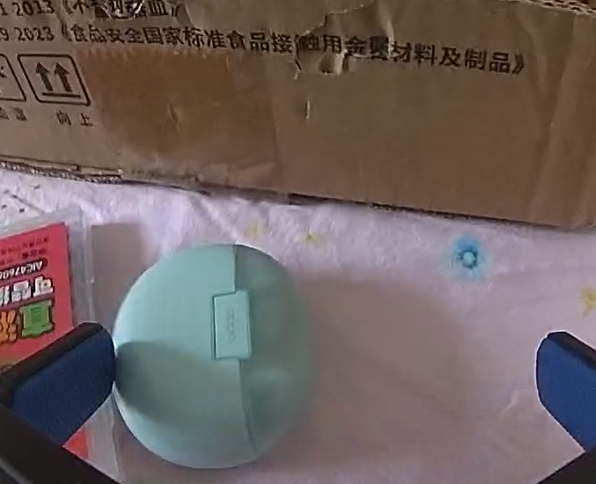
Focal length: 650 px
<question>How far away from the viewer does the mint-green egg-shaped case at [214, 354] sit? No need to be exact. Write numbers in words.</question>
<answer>fifteen centimetres</answer>
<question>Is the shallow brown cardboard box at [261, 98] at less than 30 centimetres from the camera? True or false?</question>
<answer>true</answer>
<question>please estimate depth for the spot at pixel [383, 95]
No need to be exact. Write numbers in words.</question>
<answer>sixteen centimetres</answer>
